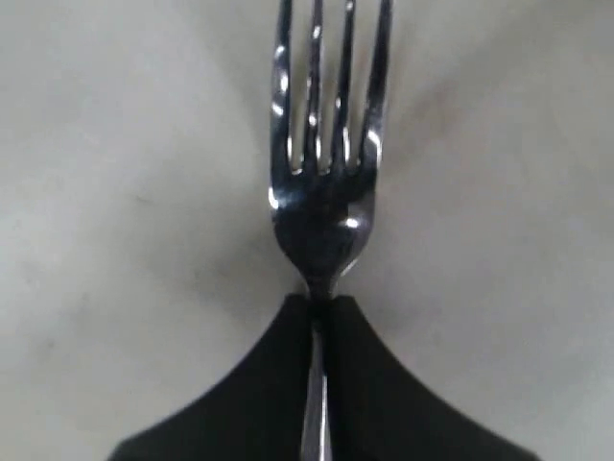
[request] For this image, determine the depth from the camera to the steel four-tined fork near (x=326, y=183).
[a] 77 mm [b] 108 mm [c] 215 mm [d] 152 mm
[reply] [b] 108 mm
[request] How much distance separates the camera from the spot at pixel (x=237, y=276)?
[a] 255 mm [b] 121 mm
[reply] [b] 121 mm
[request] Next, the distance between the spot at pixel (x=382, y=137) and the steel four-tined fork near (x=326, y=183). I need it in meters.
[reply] 0.016 m.
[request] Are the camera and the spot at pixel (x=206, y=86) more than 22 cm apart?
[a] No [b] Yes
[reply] [a] No
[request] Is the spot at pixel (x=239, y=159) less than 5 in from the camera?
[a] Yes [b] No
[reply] [a] Yes
